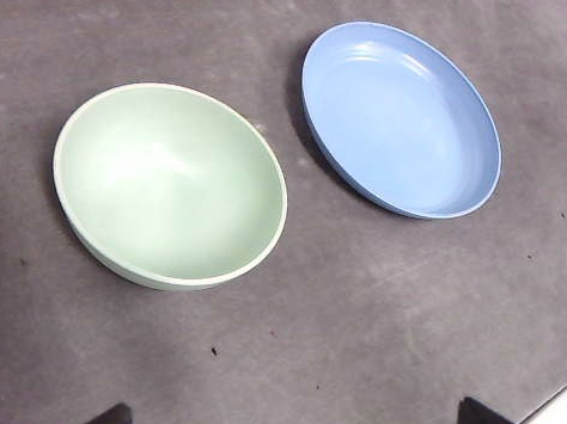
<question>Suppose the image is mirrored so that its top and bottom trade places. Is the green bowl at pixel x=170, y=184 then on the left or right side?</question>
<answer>left</answer>
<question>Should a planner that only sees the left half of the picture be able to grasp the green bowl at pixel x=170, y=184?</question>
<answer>yes</answer>
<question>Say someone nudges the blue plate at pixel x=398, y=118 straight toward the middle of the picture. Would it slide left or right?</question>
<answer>left</answer>
